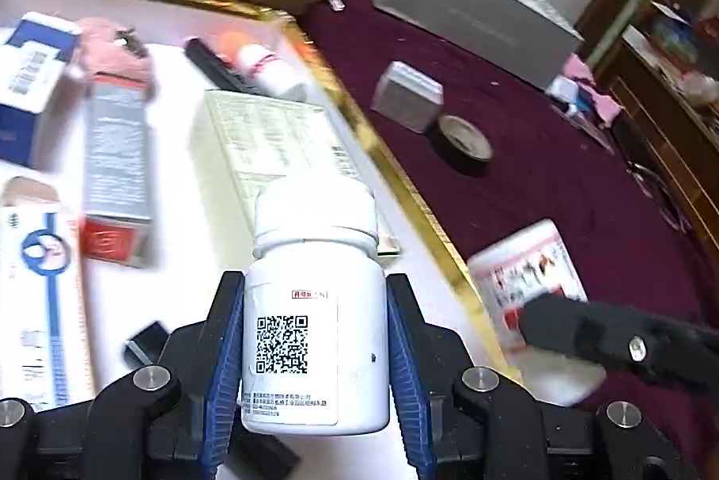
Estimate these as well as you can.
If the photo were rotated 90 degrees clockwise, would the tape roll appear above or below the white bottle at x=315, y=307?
Below

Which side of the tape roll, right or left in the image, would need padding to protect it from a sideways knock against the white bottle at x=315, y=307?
Left

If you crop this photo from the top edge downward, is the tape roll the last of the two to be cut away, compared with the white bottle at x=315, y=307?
No

